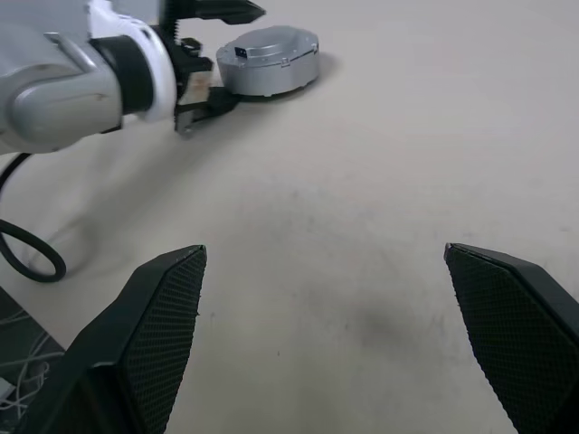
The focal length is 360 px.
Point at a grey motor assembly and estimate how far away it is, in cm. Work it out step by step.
Position in the image: (272, 61)
Edge pixels: (221, 73), (318, 50)
Span in the image = sqrt((318 - 221)^2 + (73 - 50)^2) = 100 px
True span ≈ 8.6 cm
Distance from the camera = focal length * true span / span in the image = 360 * 8.6 / 100 = 31.0 cm
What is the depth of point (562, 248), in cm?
16.9
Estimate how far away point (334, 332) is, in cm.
16.4
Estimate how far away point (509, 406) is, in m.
0.073
